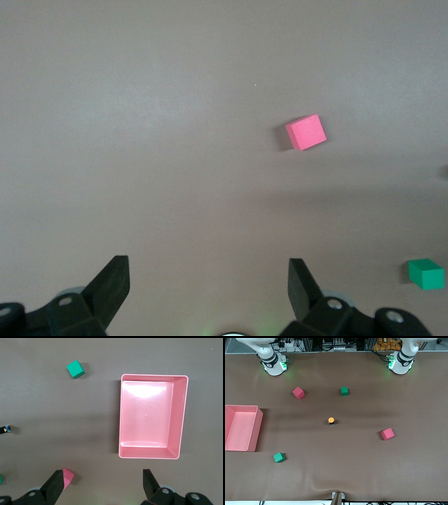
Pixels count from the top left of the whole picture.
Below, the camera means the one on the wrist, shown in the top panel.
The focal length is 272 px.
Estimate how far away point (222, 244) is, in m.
0.68
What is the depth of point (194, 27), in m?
0.60
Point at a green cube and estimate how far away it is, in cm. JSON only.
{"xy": [425, 273], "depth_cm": 62.6}
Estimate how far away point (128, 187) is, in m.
0.66
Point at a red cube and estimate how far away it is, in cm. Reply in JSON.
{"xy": [306, 132], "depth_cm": 57.0}
